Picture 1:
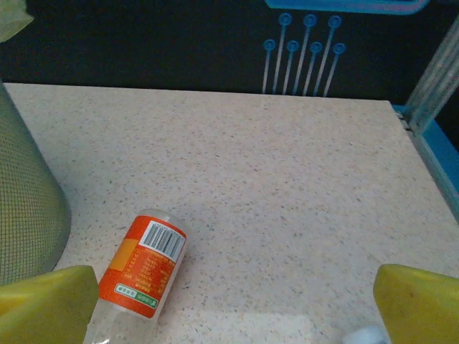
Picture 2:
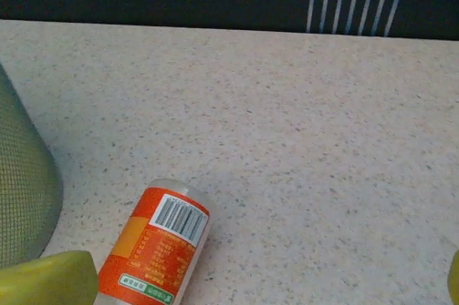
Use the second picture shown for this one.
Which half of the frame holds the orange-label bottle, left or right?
Left.
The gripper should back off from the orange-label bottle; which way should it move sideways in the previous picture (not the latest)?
Right.
